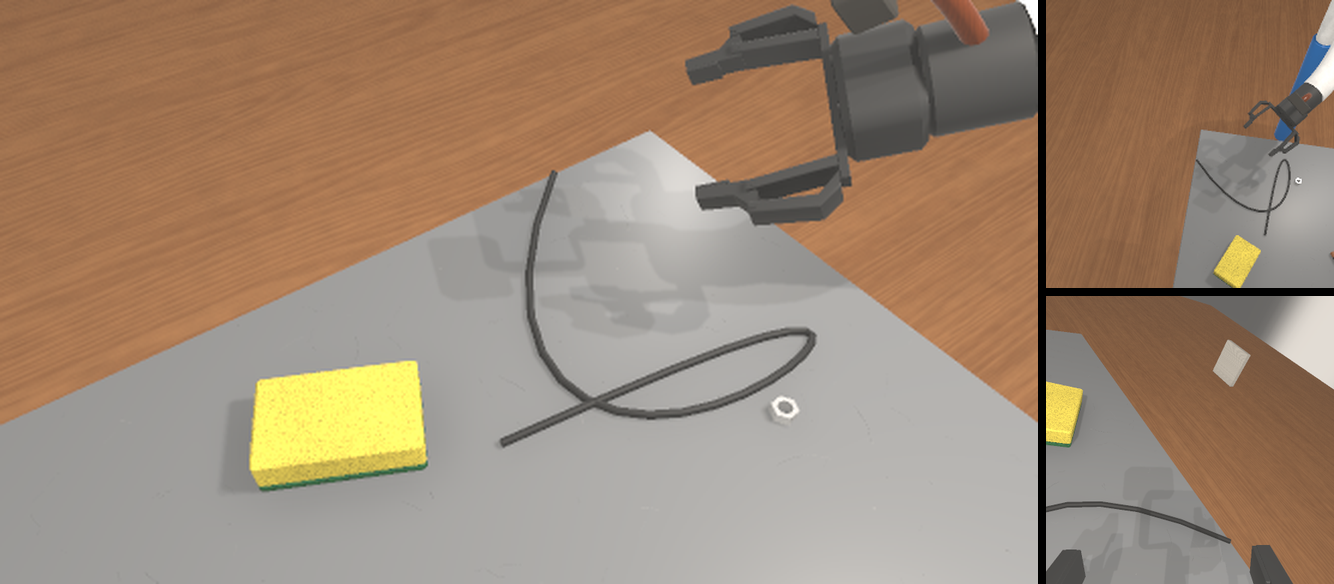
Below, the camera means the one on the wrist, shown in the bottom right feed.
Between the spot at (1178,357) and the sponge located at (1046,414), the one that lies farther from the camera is the spot at (1178,357).
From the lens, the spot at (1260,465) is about 153 centimetres away.
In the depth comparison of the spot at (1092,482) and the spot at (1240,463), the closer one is the spot at (1092,482).
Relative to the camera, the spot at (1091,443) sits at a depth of 34 centimetres.
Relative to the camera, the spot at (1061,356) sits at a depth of 47 centimetres.
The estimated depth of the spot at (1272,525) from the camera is 119 centimetres.
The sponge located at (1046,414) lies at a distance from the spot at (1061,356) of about 23 centimetres.
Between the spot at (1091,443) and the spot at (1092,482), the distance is 7 centimetres.
